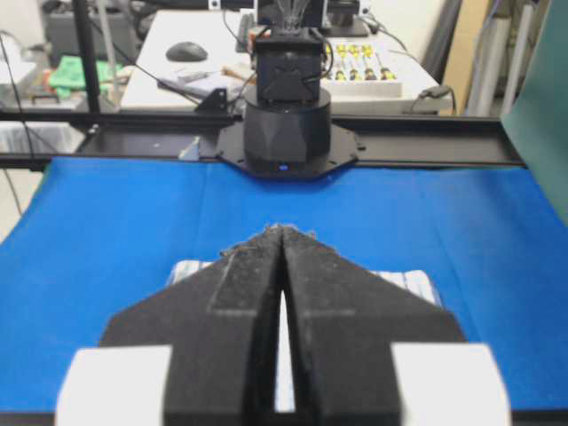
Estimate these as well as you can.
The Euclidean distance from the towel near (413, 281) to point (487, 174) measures 312mm.
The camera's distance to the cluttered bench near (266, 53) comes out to 756mm.
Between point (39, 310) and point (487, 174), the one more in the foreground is point (39, 310).
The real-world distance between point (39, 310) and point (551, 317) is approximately 506mm.
